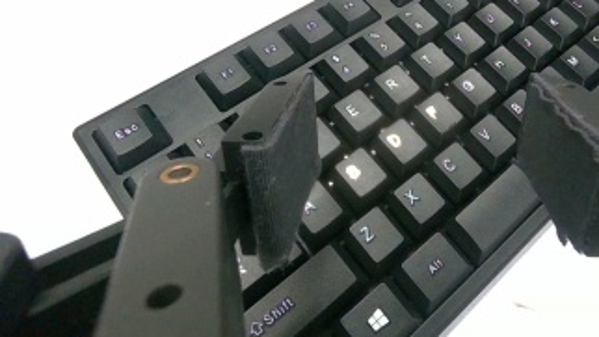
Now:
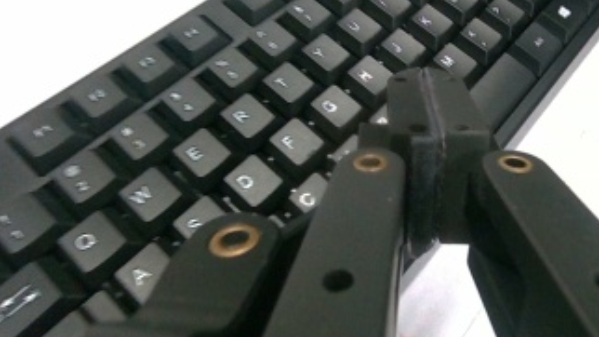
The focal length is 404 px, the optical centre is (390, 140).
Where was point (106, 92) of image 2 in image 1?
[277, 47]
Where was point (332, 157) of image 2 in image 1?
[472, 132]
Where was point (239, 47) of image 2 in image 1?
[388, 23]
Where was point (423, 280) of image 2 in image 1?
[538, 253]
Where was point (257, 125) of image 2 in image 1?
[405, 94]
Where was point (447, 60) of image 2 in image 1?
[572, 60]
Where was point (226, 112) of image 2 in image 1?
[379, 79]
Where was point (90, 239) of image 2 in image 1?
hidden
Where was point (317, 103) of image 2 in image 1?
[457, 82]
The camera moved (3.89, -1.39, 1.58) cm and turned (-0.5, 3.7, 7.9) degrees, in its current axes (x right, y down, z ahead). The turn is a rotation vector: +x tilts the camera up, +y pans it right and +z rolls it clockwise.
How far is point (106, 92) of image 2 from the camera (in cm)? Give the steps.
Same point in image 1: (277, 47)
Lens distortion: small
Corrected for the turn = (277, 47) rotated by (0.5, -3.7, -7.9) degrees = (236, 60)
Shift in x = 236 - 106 = 130 px
Pixels from centre = 236 - 390 = -154 px
Depth = (focal length · move right - pixels from centre · move ahead) / shift = (404 · 3.89 - (-154) · 1.58) / 130 = (1571.56 - (-243.32)) / 130 = 1814.88 / 130 = 14.0 cm
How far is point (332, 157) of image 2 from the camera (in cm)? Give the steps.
Same point in image 1: (472, 132)
Lens distortion: small
Corrected for the turn = (472, 132) rotated by (0.5, -3.7, -7.9) degrees = (443, 119)
Shift in x = 443 - 332 = 111 px
Pixels from centre = 443 - 390 = 53 px
Depth = (focal length · move right - pixels from centre · move ahead) / shift = (404 · 3.89 - 53 · 1.58) / 111 = (1571.56 - 83.74) / 111 = 1487.82 / 111 = 13.4 cm
